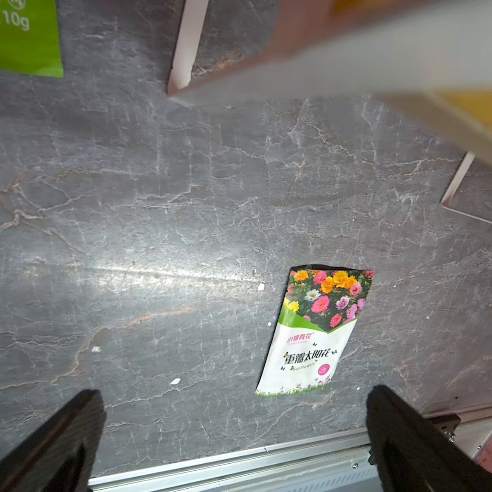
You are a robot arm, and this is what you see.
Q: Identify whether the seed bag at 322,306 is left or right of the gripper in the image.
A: right
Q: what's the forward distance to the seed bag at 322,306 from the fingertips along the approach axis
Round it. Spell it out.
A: sixteen centimetres
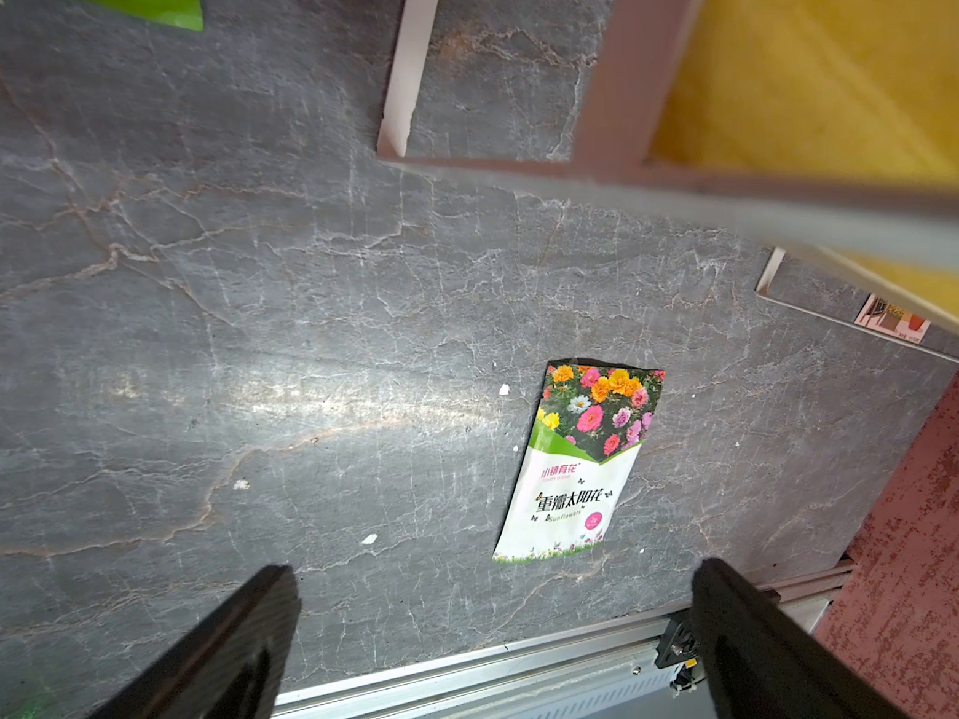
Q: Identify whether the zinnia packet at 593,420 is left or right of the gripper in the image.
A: right
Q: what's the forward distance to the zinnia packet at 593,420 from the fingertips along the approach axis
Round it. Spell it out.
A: seventeen centimetres
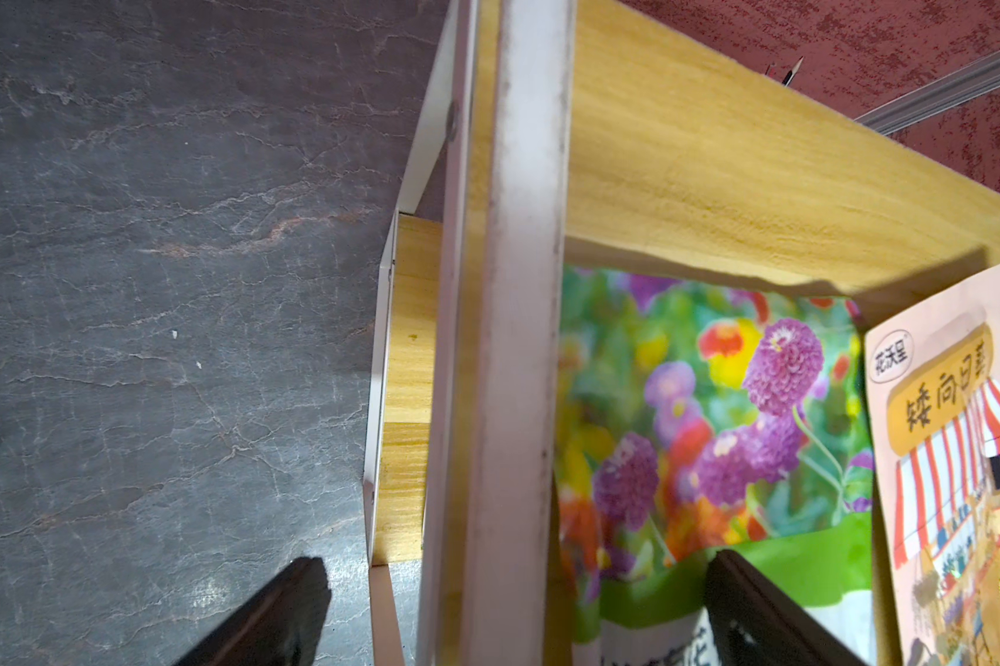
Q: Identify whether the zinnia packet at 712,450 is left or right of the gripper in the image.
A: right
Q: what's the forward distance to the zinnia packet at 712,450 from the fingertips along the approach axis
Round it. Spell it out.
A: one centimetre
